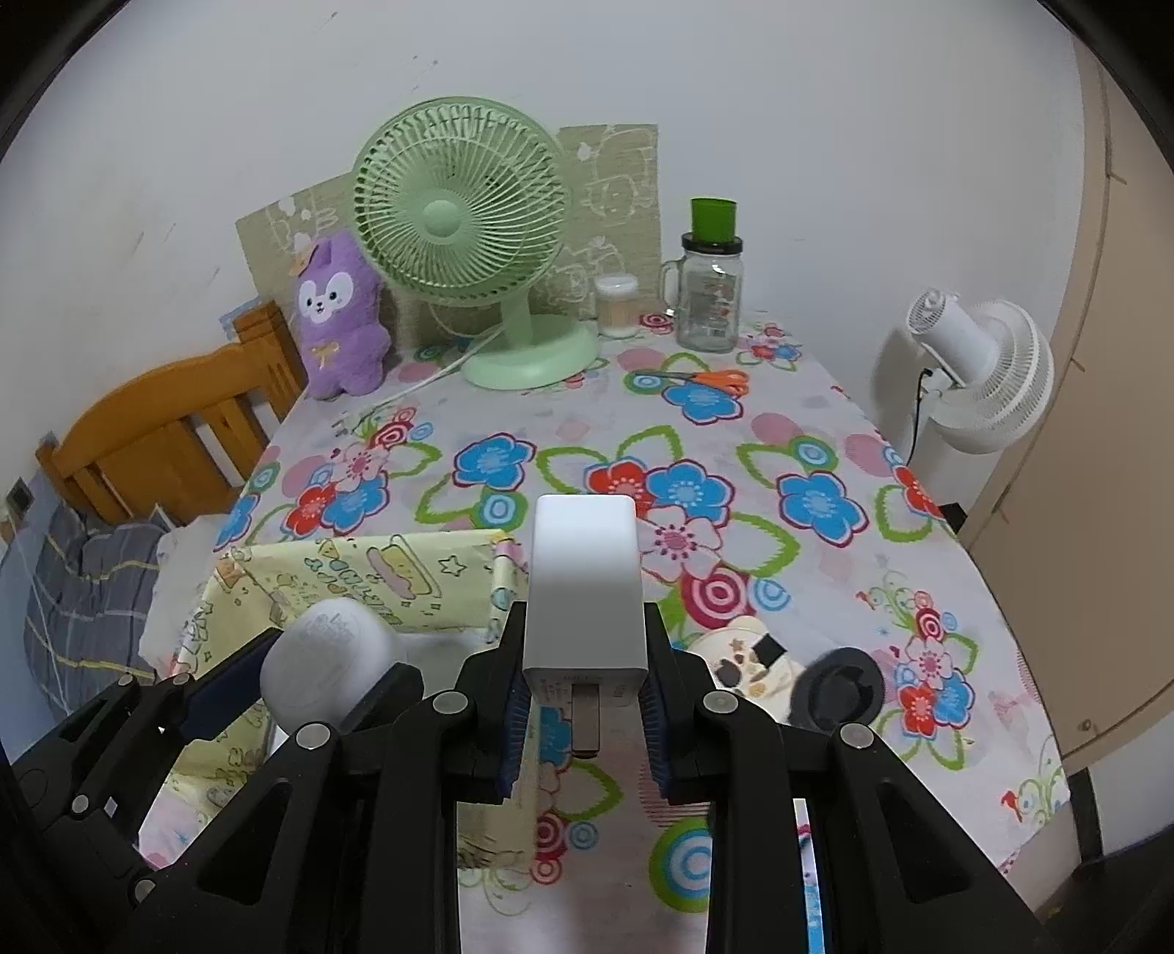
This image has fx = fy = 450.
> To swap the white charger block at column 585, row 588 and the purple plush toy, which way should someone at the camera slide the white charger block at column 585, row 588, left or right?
Left.
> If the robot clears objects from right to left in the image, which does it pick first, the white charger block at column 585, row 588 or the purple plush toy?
The white charger block.
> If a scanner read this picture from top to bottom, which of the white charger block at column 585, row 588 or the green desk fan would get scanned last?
The white charger block.
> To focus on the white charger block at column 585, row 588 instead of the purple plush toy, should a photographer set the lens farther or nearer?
Nearer.
